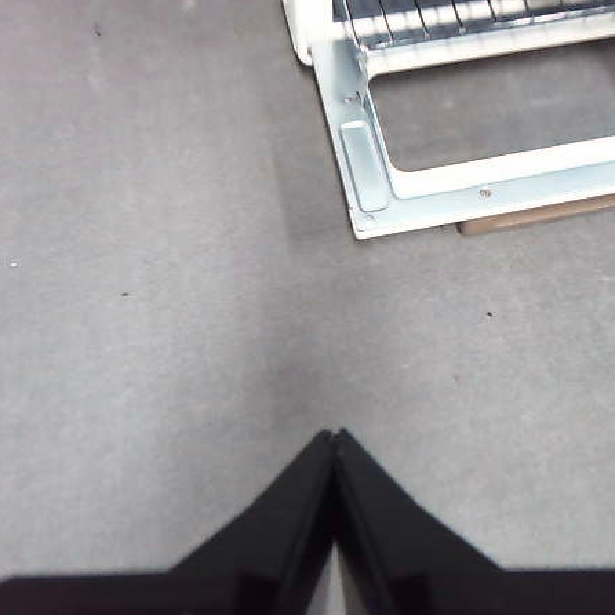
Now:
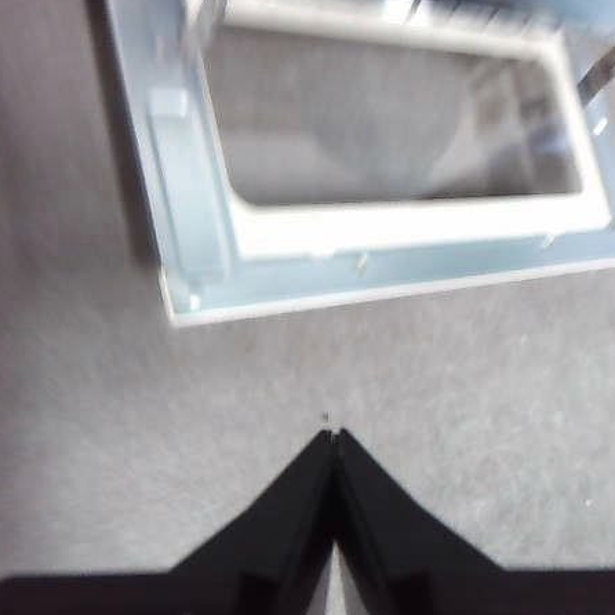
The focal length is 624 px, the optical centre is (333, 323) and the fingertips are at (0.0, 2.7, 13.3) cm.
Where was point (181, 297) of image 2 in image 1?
[360, 223]
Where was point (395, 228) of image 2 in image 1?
[519, 165]
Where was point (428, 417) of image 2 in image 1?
[587, 314]
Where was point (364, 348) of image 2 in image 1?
[521, 267]
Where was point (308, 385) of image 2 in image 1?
[474, 293]
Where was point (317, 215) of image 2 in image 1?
[454, 168]
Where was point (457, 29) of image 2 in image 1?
[568, 29]
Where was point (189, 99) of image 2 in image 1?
[365, 120]
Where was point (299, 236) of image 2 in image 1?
[442, 182]
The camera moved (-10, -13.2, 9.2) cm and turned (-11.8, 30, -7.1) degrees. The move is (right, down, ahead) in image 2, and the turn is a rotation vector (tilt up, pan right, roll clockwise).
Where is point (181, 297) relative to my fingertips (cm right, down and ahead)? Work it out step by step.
Same point in image 1: (360, 223)
Lens distortion: small
Corrected for the turn = (360, 223) rotated by (11.8, -30, 7.1) degrees = (23, 42)
Shift in y = 42 - 297 = -255 px
Pixels from centre = 42 - 323 = -281 px
Depth = (focal length * move down - pixels from centre * move ahead) / shift = (624 * (-13.2) - (-281) * 9.2) / (-255) = (-8236.8 - (-2585.2)) / (-255) = -5651.6 / (-255) = 22.2 cm
Right of the camera = (x - centre x) * depth / focal length = (181 - 333) * 22.2 / 624 = -5.4 cm
Down from the camera = (y - centre y) * depth / focal length = (297 - 323) * 22.2 / 624 = -0.9 cm
From the fingertips = (right, down, depth) - fingertips = (-5.4, -0.9, 22.2) - (0.0, 2.7, 13.3) = (-5.4, -3.6, 8.9) cm
If I closed now, would that point be between the fingertips? no
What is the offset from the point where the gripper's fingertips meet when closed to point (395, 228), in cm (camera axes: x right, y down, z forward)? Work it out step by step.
Same point in image 1: (519, 165)
Lens distortion: small
Corrected for the turn = (519, 165) rotated by (11.8, -30, 7.1) degrees = (213, 27)
Shift in y = 27 - 228 = -201 px
Pixels from centre = 27 - 323 = -296 px
Depth = (focal length * move down - pixels from centre * move ahead) / shift = (624 * (-13.2) - (-296) * 9.2) / (-201) = (-8236.8 - (-2723.2)) / (-201) = -5513.6 / (-201) = 27.4 cm
Right of the camera = (x - centre x) * depth / focal length = (395 - 333) * 27.4 / 624 = 2.7 cm
Down from the camera = (y - centre y) * depth / focal length = (228 - 323) * 27.4 / 624 = -4.2 cm
From the fingertips = (right, down, depth) - fingertips = (2.7, -4.2, 27.4) - (0.0, 2.7, 13.3) = (2.7, -6.9, 14.1) cm
If I closed now, would that point be between the fingertips? no
